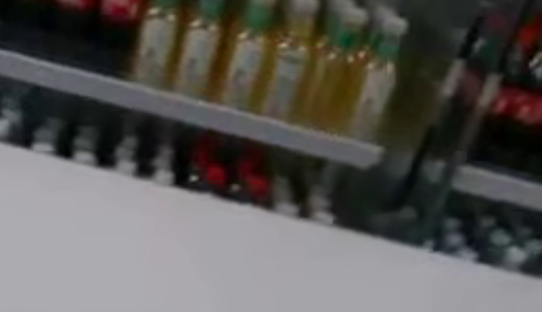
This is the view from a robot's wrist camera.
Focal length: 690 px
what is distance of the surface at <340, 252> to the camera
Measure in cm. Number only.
59.9
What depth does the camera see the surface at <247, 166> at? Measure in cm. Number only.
124.0
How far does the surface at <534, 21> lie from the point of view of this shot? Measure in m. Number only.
1.338
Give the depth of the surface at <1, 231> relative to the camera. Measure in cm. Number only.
45.2
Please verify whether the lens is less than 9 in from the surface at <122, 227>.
Nope
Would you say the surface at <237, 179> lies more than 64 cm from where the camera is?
Yep
